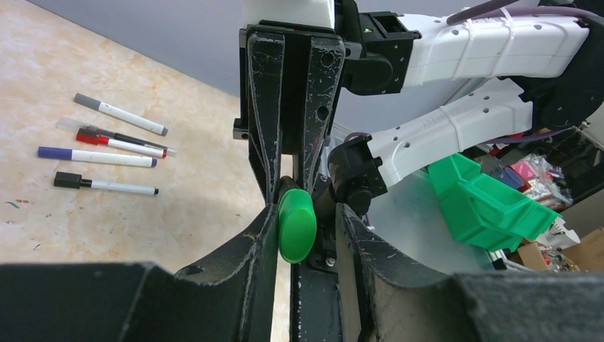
- In this wrist-cam shot, is the thick black-barrelled marker @ 68,179 on the left or the right side of the fingers?
= left
- What is the current distance between the fingertips and the green cap @ 296,211? I need it in mm.
= 20
- How far past the fingertips, in the pointing direction, is the thick black-barrelled marker @ 68,179? I need it in mm.
= 125
